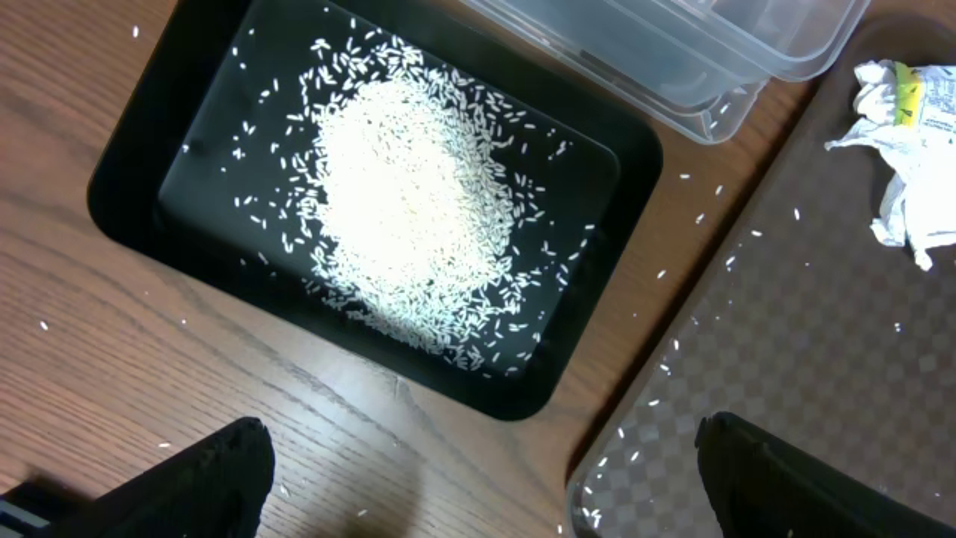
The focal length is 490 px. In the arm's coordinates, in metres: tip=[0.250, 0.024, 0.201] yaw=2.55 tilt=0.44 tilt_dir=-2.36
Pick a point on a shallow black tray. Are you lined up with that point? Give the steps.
Shallow black tray: pixel (135, 165)
Spot straight below the gripper: (448, 317)
Gap right in the picture ≈ -0.175 m
Gap up in the picture ≈ 0.086 m
Picture right, in the arm's axes = (cos(yaw), sin(yaw)) = (cos(2.55), sin(2.55)) = (-0.830, 0.558)
Picture up, in the arm's axes = (-sin(yaw), cos(yaw)) = (-0.558, -0.830)
Move = gap right · picture right + gap up · picture up = -0.175 · (-0.830, 0.558) + 0.086 · (-0.558, -0.830) = (0.097, -0.169) m
Goal = tip + move = (0.250, 0.024) + (0.097, -0.169) = (0.347, -0.145) m
Distance to move = √(0.097² + (-0.169)²) = 0.195 m
Lined up (within 0.02 m)? 0.195 ≥ 0.02, so no
